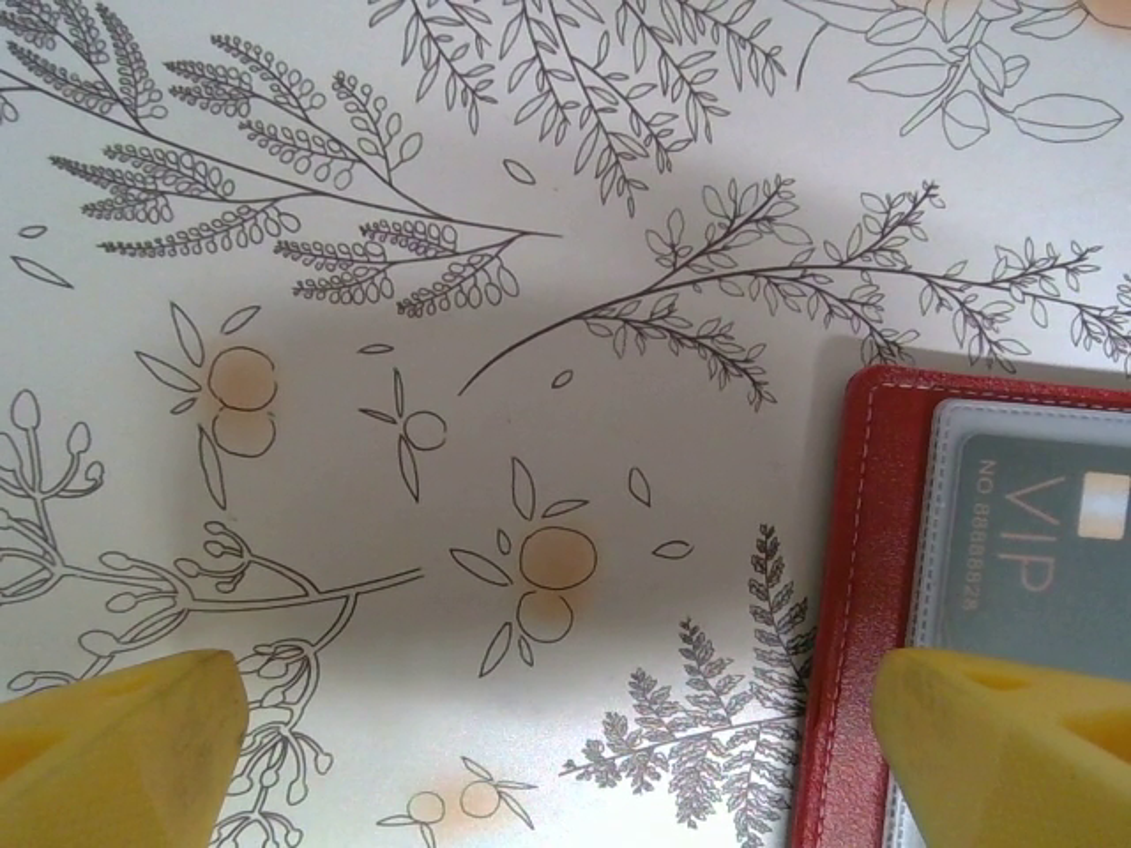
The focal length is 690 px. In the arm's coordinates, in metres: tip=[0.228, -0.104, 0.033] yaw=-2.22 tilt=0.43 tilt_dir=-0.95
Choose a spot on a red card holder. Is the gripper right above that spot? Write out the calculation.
Red card holder: pixel (889, 401)
Spot straight below the gripper: (565, 624)
Gap right in the image ≈ 0.052 m
Gap up in the image ≈ 0.037 m
Image right, in the arm's axes = (cos(yaw), sin(yaw)) = (cos(-2.22), sin(-2.22)) = (-0.605, -0.797)
Image up, in the arm's axes = (-sin(yaw), cos(yaw)) = (0.797, -0.605)
Move = gap right × image right + gap up × image up = 0.052 × (-0.605, -0.797) + 0.037 × (0.797, -0.605) = (-0.002, -0.064) m
Goal = tip + move = (0.228, -0.104) + (-0.002, -0.064) = (0.226, -0.168) m
Length of the move = √((-0.002)² + (-0.064)²) = 0.064 m
Lined up (within 0.02 m)? 0.064 ≥ 0.02, so no
